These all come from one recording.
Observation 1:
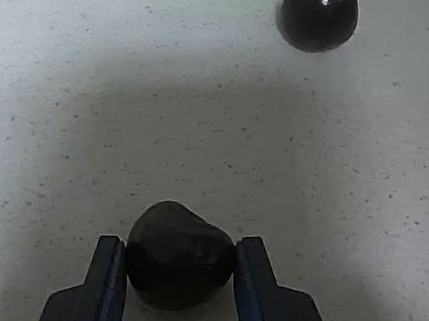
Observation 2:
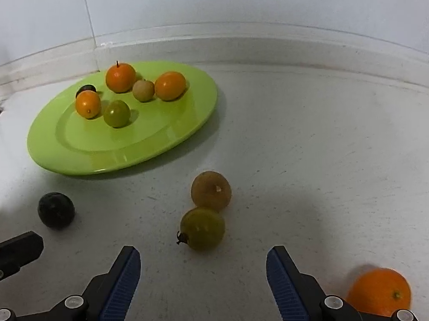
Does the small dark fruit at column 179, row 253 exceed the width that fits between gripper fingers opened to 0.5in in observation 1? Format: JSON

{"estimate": true}

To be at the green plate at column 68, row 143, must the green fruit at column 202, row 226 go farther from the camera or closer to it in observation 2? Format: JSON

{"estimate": "farther"}

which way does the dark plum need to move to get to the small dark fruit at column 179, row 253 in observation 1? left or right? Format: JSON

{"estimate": "left"}

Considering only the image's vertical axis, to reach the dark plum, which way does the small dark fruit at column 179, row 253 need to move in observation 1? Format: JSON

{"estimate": "up"}

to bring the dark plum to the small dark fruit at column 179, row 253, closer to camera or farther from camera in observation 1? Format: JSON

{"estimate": "closer"}

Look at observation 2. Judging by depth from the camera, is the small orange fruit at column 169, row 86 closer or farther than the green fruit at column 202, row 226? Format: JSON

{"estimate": "farther"}

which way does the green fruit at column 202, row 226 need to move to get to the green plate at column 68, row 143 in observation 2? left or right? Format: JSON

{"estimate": "left"}

